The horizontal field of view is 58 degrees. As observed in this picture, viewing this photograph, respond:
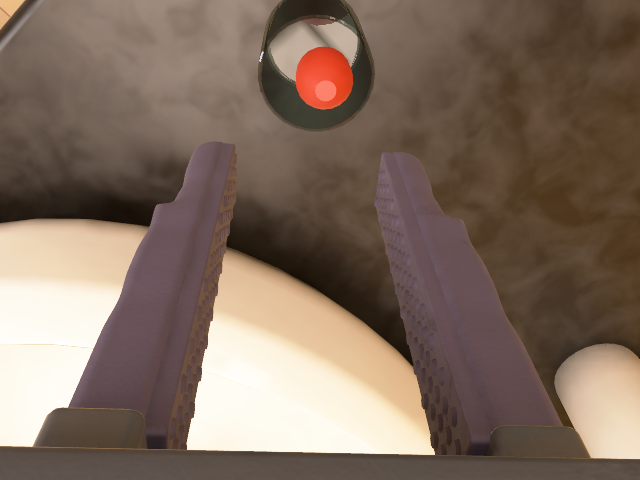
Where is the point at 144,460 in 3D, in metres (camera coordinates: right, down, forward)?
(-0.018, 0.023, 0.060)

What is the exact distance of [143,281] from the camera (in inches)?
4.06

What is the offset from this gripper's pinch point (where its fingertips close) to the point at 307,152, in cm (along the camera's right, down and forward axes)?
(-0.7, -5.4, 31.4)

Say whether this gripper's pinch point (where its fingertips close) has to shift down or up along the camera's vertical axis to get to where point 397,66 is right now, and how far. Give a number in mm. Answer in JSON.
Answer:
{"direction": "up", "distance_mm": 115}

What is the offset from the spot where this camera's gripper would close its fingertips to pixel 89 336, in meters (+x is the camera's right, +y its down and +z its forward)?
(-0.146, 0.082, 0.207)

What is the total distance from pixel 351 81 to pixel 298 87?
0.031 m

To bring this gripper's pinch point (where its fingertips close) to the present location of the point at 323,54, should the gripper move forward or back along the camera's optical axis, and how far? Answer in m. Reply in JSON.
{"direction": "forward", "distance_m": 0.163}

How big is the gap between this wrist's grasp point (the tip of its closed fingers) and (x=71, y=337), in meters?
0.271

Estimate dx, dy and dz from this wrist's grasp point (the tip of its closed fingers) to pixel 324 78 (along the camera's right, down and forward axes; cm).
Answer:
(0.6, -7.1, 15.5)

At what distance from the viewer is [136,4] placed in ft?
1.366

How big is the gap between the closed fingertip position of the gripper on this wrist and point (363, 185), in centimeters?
33.6

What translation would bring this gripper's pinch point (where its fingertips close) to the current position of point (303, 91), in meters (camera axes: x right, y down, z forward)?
(-0.006, -0.067, 0.167)

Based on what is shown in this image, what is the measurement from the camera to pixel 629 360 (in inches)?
23.04

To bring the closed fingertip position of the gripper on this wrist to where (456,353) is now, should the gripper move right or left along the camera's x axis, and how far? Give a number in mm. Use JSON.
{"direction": "right", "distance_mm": 26}

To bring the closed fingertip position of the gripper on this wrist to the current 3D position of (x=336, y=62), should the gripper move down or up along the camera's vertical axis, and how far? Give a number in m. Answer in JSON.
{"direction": "up", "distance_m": 0.082}

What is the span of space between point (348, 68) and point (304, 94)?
30mm

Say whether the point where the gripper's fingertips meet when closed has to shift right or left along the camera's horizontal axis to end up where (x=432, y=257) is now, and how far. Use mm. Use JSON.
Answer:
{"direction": "right", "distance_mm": 27}

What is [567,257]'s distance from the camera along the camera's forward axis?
0.546 meters

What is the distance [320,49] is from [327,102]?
34 mm

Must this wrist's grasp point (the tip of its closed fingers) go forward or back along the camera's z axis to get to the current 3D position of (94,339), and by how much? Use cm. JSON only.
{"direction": "forward", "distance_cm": 20.7}
